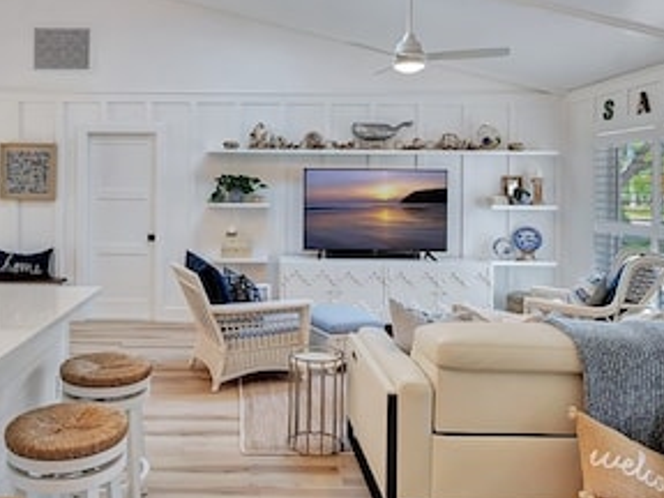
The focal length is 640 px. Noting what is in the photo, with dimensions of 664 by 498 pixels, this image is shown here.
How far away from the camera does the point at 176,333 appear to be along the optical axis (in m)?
6.10

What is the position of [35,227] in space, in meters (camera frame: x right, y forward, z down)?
(-3.10, 6.26, -0.23)

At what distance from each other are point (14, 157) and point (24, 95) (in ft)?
2.15

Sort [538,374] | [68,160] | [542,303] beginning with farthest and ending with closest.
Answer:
1. [68,160]
2. [542,303]
3. [538,374]

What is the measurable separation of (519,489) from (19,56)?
589 cm

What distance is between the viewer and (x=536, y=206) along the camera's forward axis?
6627 millimetres

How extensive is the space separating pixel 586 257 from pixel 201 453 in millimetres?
4448

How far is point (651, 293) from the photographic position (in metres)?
4.72

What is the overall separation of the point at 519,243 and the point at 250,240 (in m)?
2.71

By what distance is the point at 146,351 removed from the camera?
17.8 feet

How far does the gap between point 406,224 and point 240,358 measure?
2.59 metres

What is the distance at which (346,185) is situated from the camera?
6.42 meters

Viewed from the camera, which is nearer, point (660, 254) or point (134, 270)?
point (660, 254)

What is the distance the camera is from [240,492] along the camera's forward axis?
3106 mm

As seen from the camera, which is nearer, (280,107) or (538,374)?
(538,374)

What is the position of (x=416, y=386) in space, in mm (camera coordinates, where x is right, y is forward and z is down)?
(313, 2727, 539)

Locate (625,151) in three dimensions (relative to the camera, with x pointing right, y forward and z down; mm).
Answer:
(2500, 5945, -893)

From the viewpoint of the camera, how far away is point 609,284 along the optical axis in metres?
4.84

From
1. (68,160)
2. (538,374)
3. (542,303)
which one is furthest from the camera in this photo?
(68,160)

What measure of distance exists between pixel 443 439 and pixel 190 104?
4626 mm

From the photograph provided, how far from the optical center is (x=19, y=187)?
243 inches

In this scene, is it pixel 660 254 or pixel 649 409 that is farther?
pixel 660 254

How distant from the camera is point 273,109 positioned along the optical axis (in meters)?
6.46
